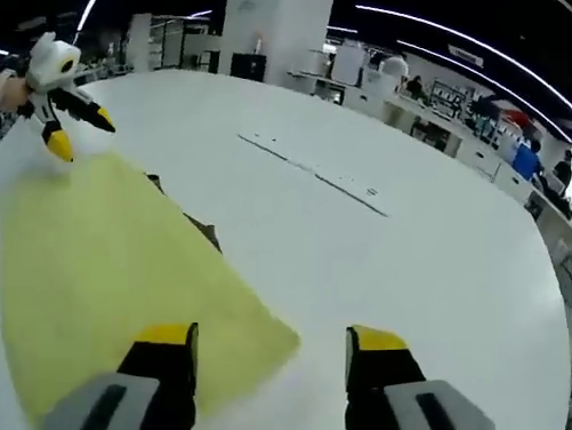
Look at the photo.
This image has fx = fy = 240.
How far from the white pillar at [273, 12] is the template at [201, 229]?
Answer: 111 in
Depth of the white pillar at [273, 12] from the viewer?
Answer: 77 in
What's the camera's distance to the template at [201, 229]?
Answer: 8 in
The strip at [314, 174] is further than the garment at [106, 264] by how much?
Answer: 8 in
